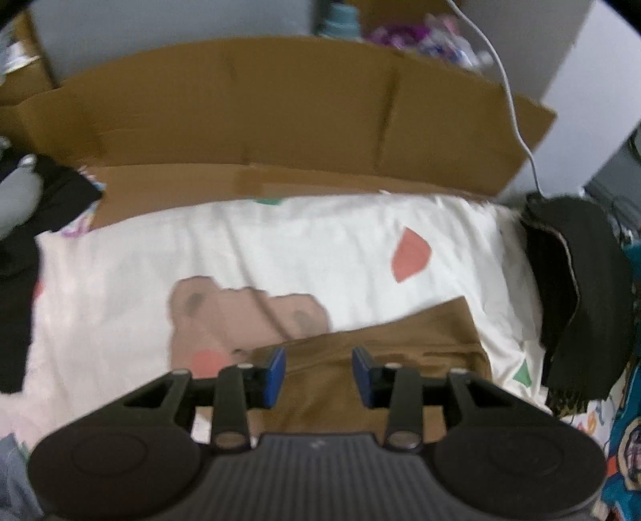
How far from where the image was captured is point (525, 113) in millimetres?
271

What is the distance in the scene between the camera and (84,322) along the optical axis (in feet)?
1.000

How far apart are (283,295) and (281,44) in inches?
12.17

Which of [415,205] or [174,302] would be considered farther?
[415,205]

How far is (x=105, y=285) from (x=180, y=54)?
1.076 feet

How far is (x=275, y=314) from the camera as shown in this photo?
1.105ft

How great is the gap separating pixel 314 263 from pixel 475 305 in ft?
0.737

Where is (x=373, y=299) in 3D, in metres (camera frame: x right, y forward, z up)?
(0.066, 0.357, -0.021)

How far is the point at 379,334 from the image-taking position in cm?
31.9

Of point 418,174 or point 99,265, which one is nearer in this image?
point 99,265

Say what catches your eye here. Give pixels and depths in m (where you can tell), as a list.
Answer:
- bed sheet [280, 249]: 0.371 m
- brown garment [381, 360]
- cardboard sheet [280, 120]: 0.370 m
- black folded garment [577, 289]

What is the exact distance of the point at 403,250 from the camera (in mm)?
383

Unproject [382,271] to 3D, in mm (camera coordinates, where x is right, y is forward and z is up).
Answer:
(81, 371, 13)

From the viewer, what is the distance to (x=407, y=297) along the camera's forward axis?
360mm

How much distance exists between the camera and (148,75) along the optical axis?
285mm

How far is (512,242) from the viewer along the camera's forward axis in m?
0.391

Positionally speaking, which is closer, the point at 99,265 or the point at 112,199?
the point at 99,265

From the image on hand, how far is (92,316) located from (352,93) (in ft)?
1.488
